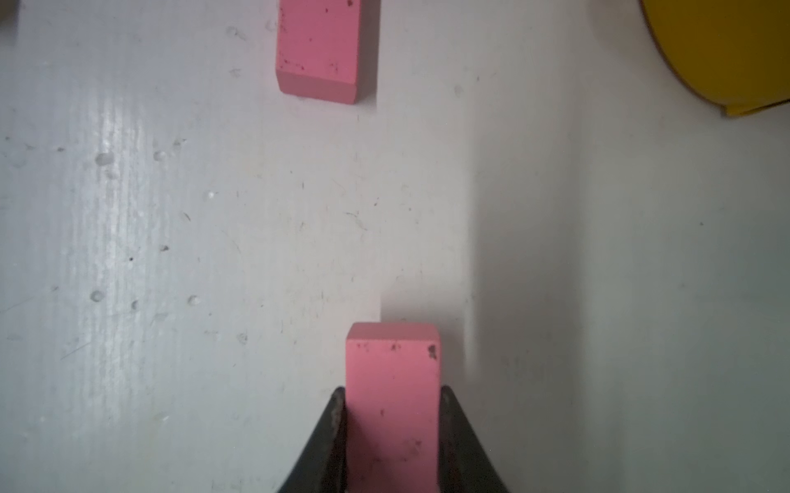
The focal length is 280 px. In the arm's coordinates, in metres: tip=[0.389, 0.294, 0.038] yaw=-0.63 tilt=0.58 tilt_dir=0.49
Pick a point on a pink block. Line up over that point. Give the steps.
Pink block: at (393, 353)
Spot straight below the gripper: (394, 401)
Gap right in the image: about -0.004 m
Gap up in the image: about 0.019 m
Image right, in the arm's axes = (cos(yaw), sin(yaw)) = (cos(-0.63), sin(-0.63)) = (0.808, -0.589)
Image up, in the arm's axes = (-sin(yaw), cos(yaw)) = (0.589, 0.808)
Move = gap right * image right + gap up * image up = -0.004 * (0.808, -0.589) + 0.019 * (0.589, 0.808) = (0.008, 0.018) m
Target = tip + move = (0.389, 0.294) + (0.008, 0.018) = (0.397, 0.312) m
Distance to move = sqrt(0.008^2 + 0.018^2) = 0.01970 m
Already lined up (within 0.02 m)? 0.01970 < 0.02, so yes
